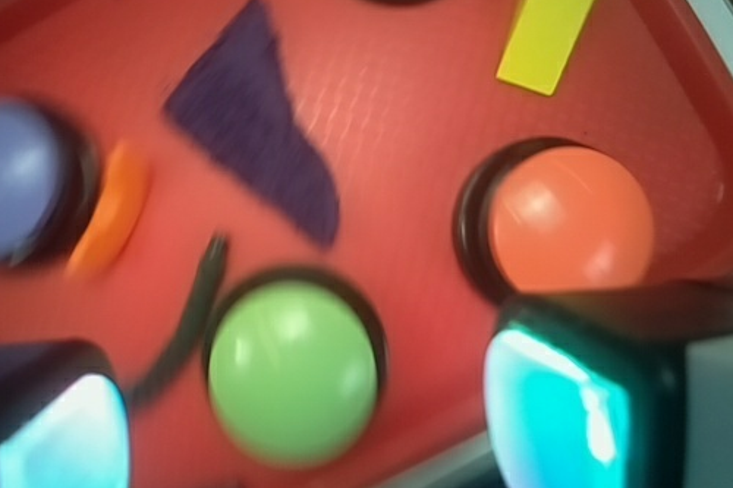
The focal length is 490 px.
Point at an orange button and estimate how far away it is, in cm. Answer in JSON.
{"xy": [571, 219], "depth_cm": 19.9}
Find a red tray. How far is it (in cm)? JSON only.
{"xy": [101, 30], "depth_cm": 25.3}
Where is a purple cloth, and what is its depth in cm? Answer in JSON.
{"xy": [232, 103], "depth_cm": 24.2}
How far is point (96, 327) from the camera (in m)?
0.234
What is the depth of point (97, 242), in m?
0.225
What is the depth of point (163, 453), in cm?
22.6
